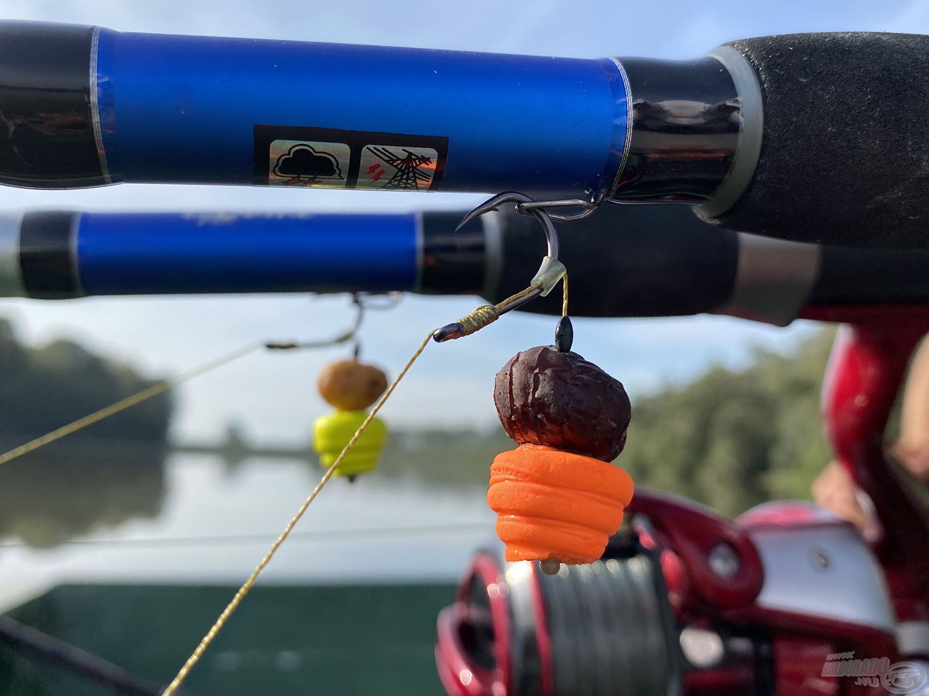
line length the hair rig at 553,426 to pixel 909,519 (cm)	16.8
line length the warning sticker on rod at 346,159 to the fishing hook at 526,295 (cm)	2.8
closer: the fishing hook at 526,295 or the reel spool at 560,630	fishing hook
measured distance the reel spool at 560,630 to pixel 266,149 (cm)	14.4
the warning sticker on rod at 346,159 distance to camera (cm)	15.6
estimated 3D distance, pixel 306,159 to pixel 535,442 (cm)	4.6
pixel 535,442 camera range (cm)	15.8
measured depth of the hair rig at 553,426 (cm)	15.5
